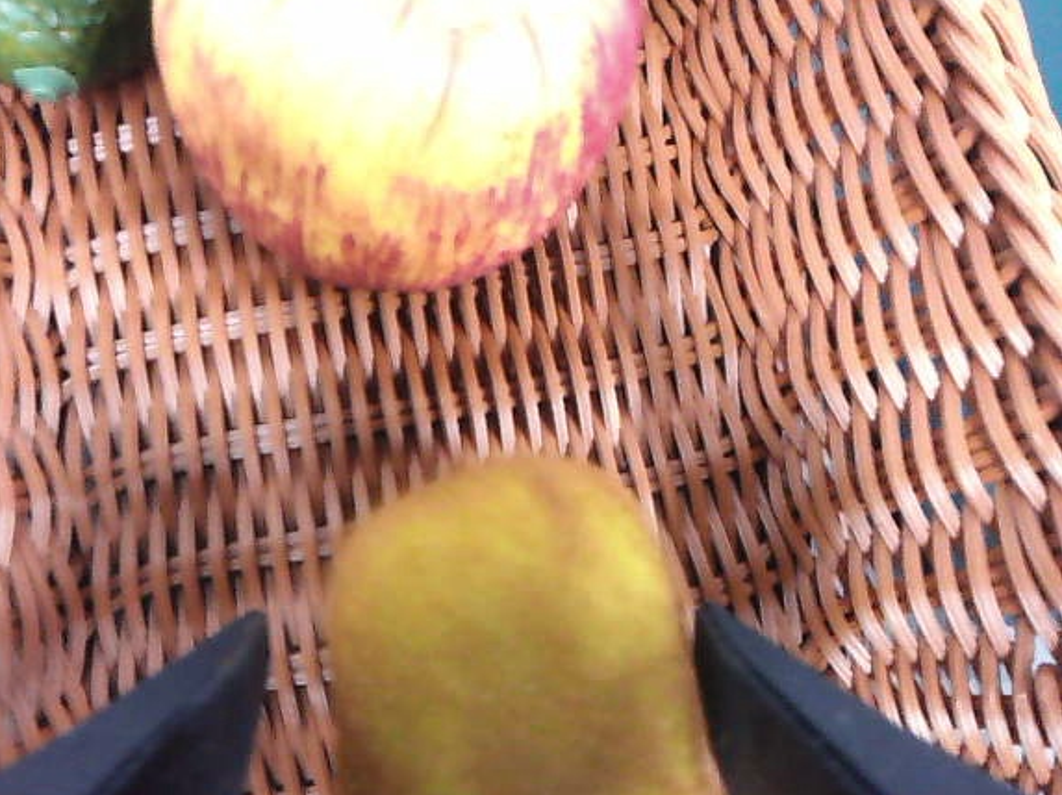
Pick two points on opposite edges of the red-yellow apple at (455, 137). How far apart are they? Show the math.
True span ≈ 6.1 cm
Edges: (184, 137), (610, 137)
Span in pixels = 610 − 184 = 426 px
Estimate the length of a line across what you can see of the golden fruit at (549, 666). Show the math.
True span ≈ 4.8 cm
Edges: (335, 683), (691, 656)
Span in pixels = √((691 − 335)² + (683 − 656)²) = 357 px
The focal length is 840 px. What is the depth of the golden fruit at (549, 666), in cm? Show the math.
Distance from the camera = focal length × true span ÷ span in pixels = 840 × 4.8 ÷ 357 = 11.3 cm
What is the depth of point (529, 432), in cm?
16.3
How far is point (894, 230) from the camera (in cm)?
13.5
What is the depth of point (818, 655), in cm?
15.7
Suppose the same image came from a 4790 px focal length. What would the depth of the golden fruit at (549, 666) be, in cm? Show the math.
Distance from the camera = focal length × true span ÷ span in pixels = 4790 × 4.8 ÷ 357 = 64.4 cm
